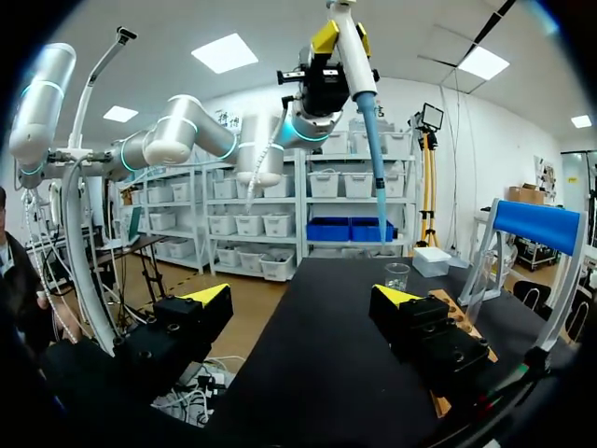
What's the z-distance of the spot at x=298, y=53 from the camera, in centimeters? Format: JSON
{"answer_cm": 167.5}
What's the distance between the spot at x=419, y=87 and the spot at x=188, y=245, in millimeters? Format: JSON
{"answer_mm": 4091}
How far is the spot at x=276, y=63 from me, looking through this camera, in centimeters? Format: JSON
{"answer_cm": 187.0}
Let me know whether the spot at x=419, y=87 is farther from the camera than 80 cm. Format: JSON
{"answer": true}
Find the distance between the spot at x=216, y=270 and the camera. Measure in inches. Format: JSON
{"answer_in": 89.4}
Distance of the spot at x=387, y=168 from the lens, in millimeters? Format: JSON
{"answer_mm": 1666}
